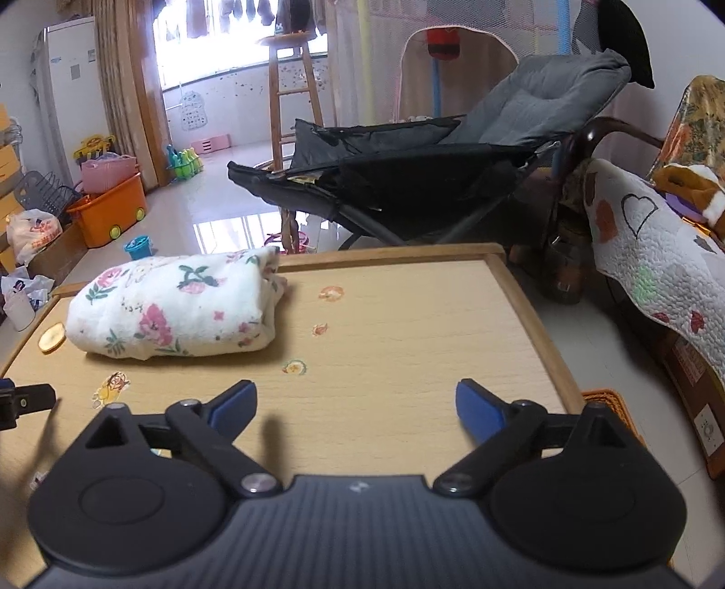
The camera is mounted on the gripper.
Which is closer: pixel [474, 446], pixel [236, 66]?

Pixel [474, 446].

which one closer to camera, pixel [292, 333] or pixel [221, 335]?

Pixel [221, 335].

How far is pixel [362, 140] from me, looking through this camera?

Approximately 90.5 cm.

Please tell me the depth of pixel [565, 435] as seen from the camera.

Approximately 7.5 cm.

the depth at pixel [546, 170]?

Approximately 97.5 cm.

